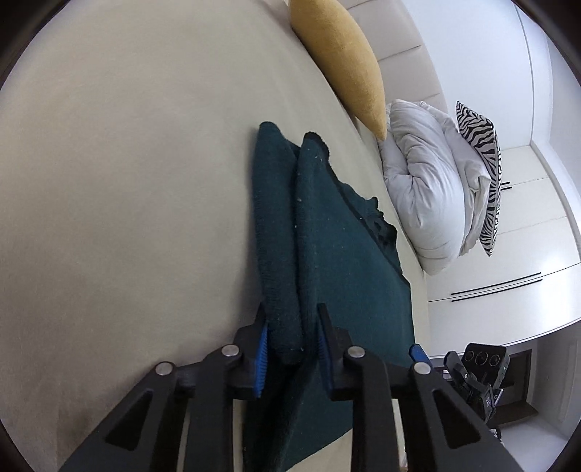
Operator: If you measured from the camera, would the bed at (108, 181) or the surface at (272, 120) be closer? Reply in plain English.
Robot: Between the surface at (272, 120) and the bed at (108, 181), the nearer to the camera turns out to be the bed at (108, 181).
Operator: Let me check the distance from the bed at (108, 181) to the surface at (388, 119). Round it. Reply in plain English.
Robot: The segment joining the bed at (108, 181) and the surface at (388, 119) has a length of 93 cm.
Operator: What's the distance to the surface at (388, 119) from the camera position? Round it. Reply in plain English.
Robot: The distance between the lens and the surface at (388, 119) is 71 cm.
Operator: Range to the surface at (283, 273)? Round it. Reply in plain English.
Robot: In camera coordinates, the surface at (283, 273) has a depth of 11 cm.
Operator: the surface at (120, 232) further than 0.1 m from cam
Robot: no
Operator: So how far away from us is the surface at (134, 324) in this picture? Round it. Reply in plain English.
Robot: From the viewpoint of this photo, the surface at (134, 324) is 6 cm away.
